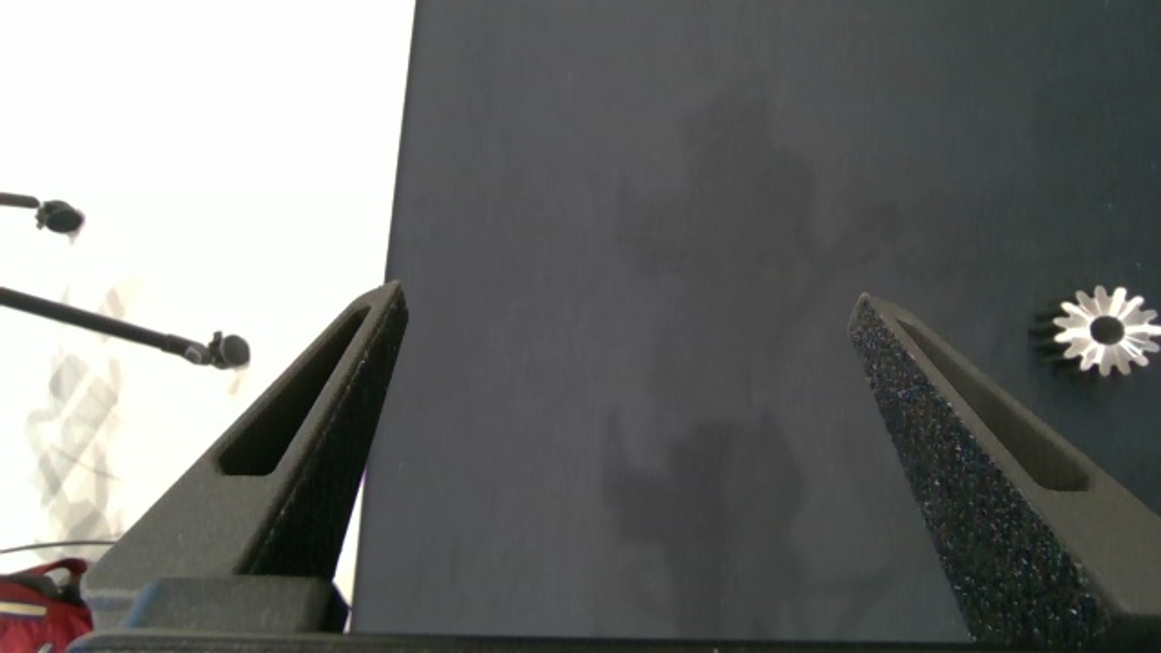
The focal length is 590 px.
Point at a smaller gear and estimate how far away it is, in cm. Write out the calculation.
Location: (1107, 332)
Endpoints: (1106, 294), (1106, 374)
Size in pixels = 374 - 294 = 80 px
Physical size ~ 4.5 cm
Distance from the camera = focal length * physical size / size in pixels = 590 * 4.5 / 80 = 33.2 cm
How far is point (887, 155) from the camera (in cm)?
39.9
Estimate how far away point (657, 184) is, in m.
0.434
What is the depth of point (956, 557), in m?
0.089
